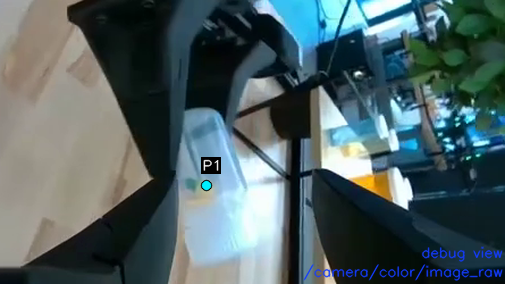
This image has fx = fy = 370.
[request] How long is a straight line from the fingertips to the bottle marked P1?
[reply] 0.042 metres in a straight line.
